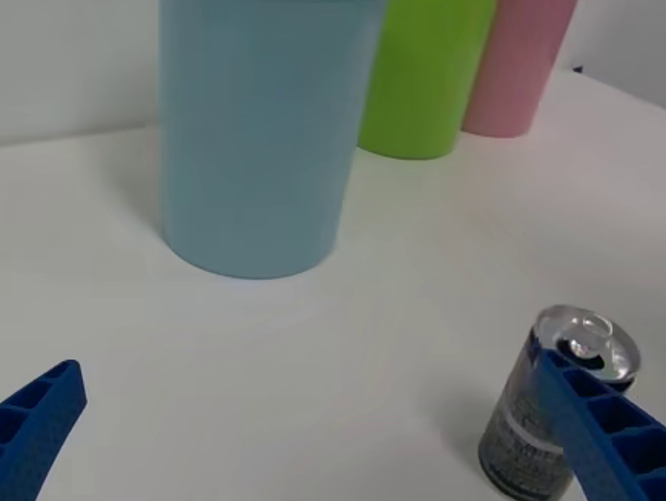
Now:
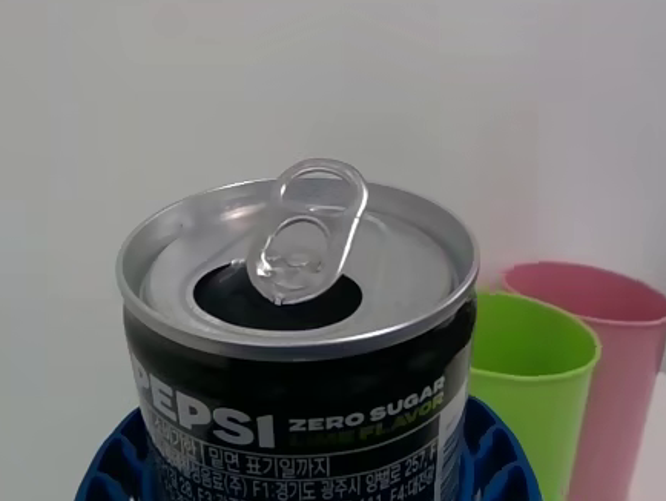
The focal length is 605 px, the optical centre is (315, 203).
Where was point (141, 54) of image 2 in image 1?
out of view
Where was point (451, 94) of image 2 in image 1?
out of view
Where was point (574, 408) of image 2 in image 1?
out of view
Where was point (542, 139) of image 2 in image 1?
out of view
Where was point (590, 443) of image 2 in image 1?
[503, 62]
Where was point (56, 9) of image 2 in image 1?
out of view
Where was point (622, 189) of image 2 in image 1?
out of view
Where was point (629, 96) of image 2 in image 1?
out of view
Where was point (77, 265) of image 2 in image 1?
out of view
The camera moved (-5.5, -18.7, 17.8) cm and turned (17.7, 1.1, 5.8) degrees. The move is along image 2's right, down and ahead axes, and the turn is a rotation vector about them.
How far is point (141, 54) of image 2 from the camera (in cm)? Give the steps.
Same point in image 1: out of view, so can't triangulate
Depth by eye ≈ 38.2 cm
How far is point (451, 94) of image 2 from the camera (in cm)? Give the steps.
Same point in image 1: out of view, so can't triangulate
Depth by eye ≈ 56.0 cm
